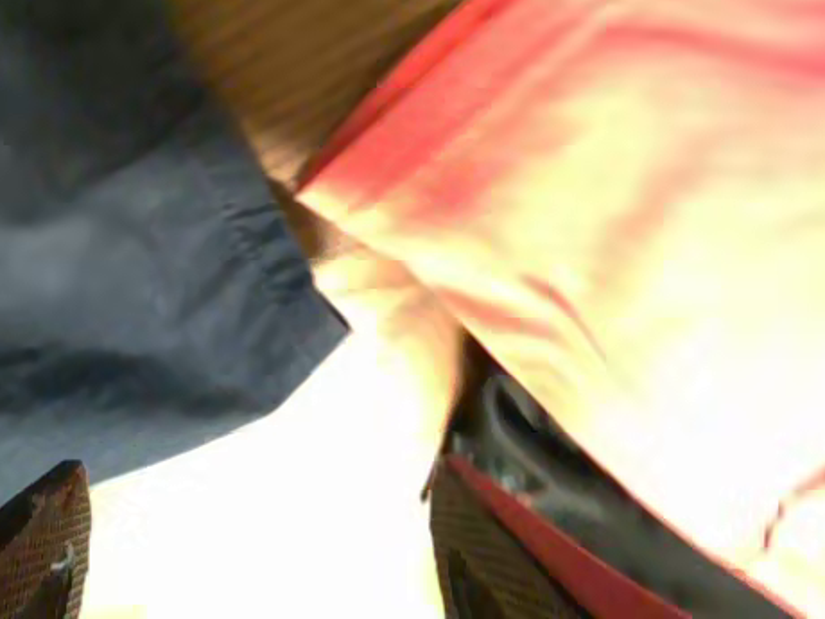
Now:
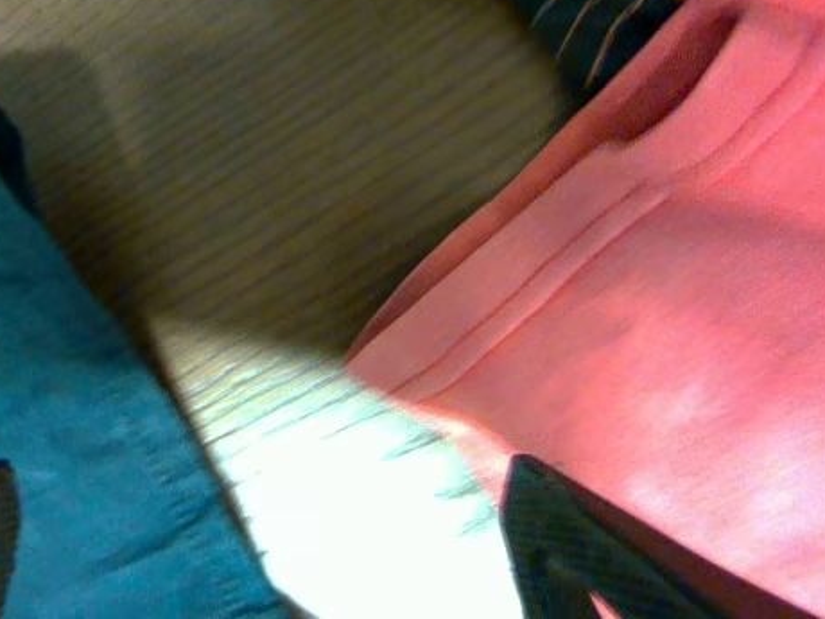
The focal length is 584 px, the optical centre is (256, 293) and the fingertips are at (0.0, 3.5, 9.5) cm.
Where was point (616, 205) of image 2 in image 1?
[543, 42]
